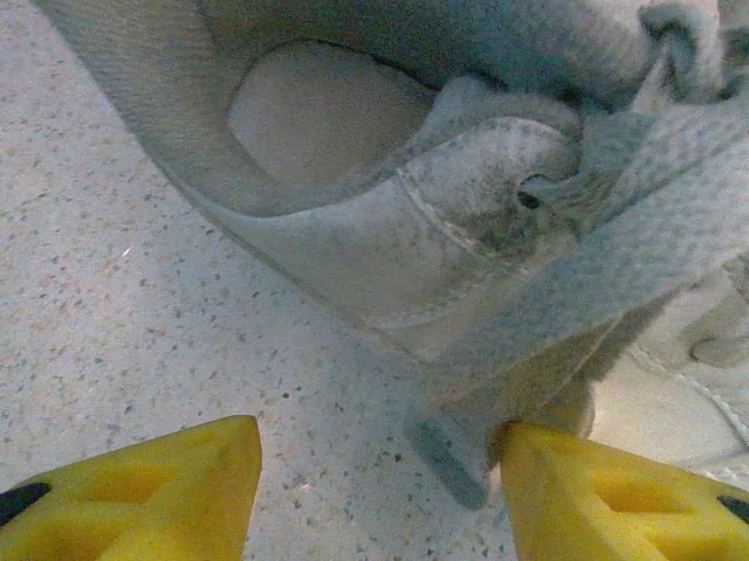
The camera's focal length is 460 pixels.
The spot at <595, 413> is 0.07 m above the floor.
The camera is 0.16 m above the floor.
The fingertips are 0.06 m off the floor.
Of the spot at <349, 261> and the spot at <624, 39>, the spot at <349, 261> is lower.
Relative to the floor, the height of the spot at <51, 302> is 0.00 m.
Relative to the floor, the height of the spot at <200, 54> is 0.09 m.
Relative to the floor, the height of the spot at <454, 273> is 0.09 m.
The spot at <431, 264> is 0.09 m above the floor.
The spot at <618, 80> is 0.11 m above the floor.
